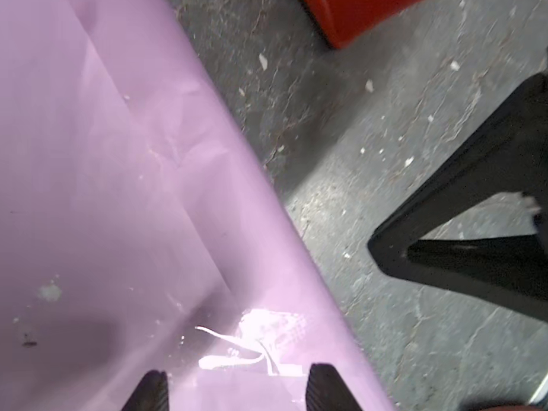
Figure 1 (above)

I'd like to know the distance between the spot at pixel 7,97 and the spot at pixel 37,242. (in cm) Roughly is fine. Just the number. 3
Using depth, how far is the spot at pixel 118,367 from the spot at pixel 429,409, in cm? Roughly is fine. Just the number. 22
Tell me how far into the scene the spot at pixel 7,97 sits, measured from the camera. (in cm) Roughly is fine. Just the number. 8
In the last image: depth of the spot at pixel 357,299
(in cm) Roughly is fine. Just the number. 23
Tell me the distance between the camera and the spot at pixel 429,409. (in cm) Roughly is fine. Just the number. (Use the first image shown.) 27
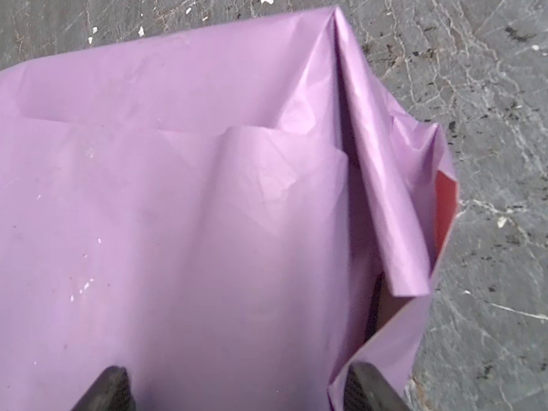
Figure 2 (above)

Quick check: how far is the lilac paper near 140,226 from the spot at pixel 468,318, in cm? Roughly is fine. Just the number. 10
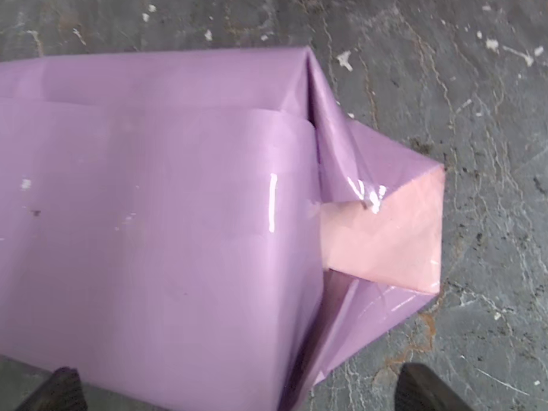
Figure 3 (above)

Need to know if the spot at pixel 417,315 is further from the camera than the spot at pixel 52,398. yes
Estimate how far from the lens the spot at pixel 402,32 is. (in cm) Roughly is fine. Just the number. 22
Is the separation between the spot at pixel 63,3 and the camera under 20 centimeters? no
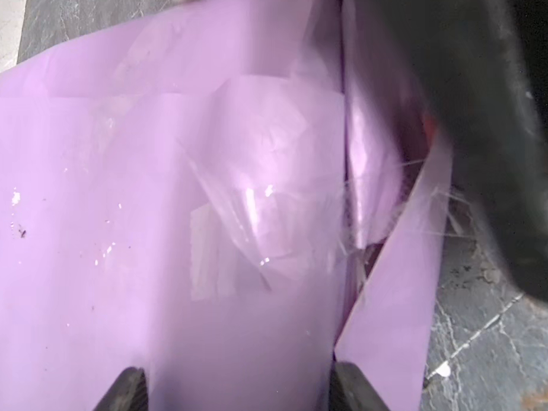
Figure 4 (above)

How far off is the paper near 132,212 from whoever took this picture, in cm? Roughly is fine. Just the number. 11
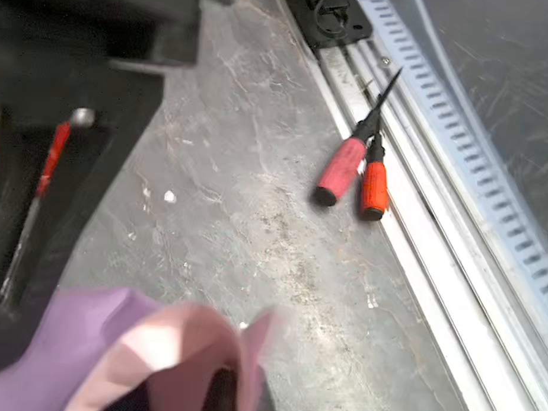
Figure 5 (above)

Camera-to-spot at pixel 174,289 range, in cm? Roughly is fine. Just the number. 26
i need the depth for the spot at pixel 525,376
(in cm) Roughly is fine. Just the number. 30
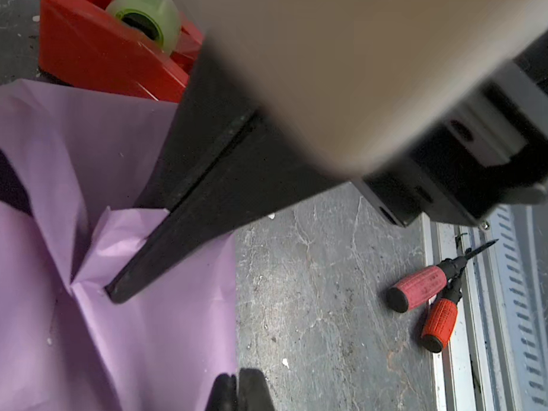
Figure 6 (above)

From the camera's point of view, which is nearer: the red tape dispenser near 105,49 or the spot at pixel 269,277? red tape dispenser near 105,49
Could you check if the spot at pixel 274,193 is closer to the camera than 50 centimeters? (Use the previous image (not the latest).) yes
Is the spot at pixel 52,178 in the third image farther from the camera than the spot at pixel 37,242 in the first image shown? yes
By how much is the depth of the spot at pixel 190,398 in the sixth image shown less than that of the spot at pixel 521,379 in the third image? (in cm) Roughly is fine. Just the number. 8
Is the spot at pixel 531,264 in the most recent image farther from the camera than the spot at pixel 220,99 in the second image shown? yes
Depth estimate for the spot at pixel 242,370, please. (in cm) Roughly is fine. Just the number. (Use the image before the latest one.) 9
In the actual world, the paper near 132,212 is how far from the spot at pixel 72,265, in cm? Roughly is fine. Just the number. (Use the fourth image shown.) 3
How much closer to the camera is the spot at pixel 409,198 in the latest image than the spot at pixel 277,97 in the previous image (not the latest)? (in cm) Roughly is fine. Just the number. 22
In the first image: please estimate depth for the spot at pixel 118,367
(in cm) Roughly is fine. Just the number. 10
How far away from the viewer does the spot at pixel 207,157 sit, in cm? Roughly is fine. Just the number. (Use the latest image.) 9
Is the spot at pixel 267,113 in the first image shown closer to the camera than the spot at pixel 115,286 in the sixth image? no
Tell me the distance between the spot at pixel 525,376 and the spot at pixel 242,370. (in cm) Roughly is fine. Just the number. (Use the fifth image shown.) 29
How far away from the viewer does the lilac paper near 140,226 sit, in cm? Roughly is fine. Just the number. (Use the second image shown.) 10
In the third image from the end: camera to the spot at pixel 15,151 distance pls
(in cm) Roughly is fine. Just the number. 15
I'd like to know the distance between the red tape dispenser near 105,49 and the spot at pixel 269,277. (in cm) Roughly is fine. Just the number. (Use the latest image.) 18
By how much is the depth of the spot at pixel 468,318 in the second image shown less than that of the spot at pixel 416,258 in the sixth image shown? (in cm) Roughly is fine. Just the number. 24
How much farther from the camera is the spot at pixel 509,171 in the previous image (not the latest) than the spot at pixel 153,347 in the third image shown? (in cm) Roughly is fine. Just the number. 23
